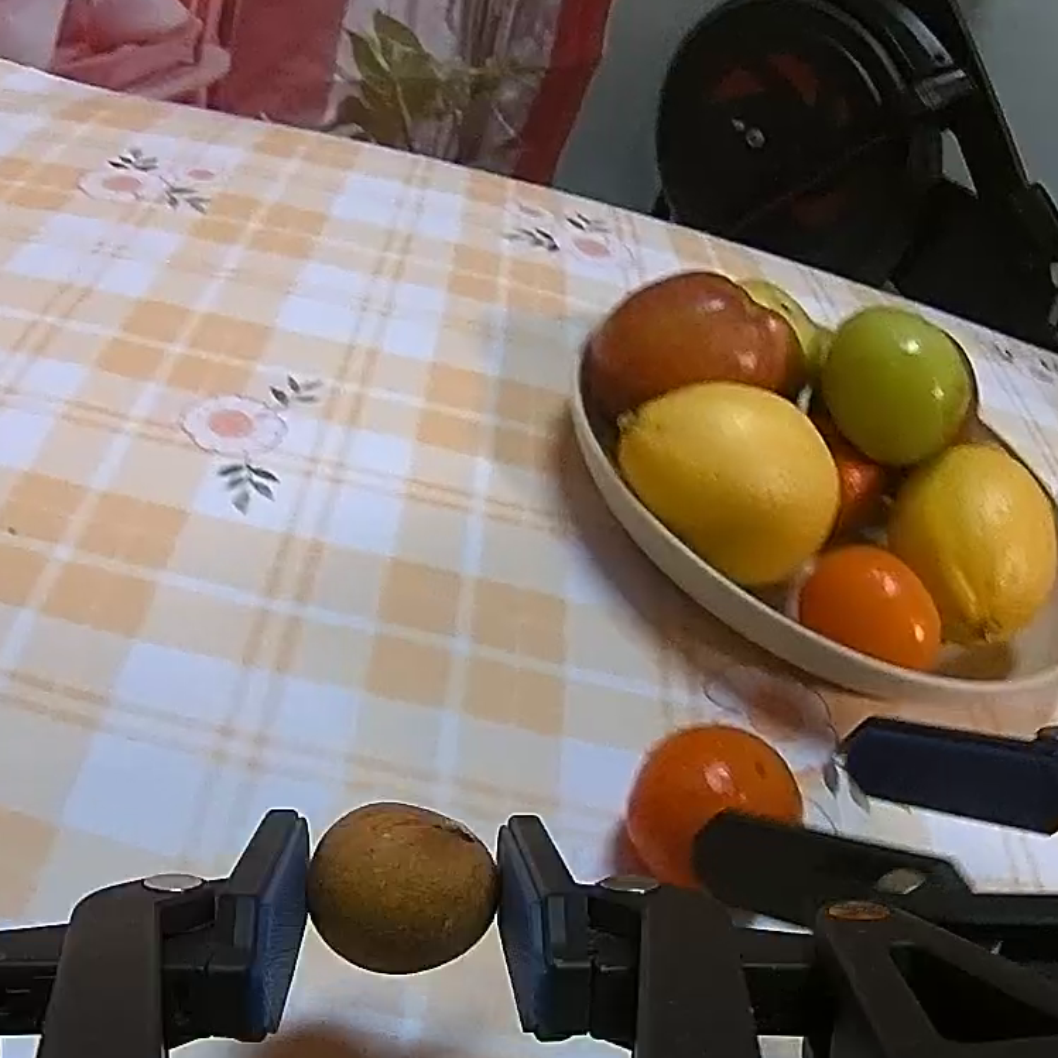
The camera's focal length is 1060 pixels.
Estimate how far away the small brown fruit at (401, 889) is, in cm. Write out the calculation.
Actual span ≈ 2.4 cm
Opposite edges: (385, 973), (418, 806)
Span in the image = √((418 − 385)² + (973 − 806)²) = 170 px
Depth = focal length × actual span ÷ span in the image = 1060 × 2.4 ÷ 170 = 15.0 cm
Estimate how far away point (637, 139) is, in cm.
159.7
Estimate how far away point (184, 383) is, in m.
0.326
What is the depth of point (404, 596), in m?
0.278
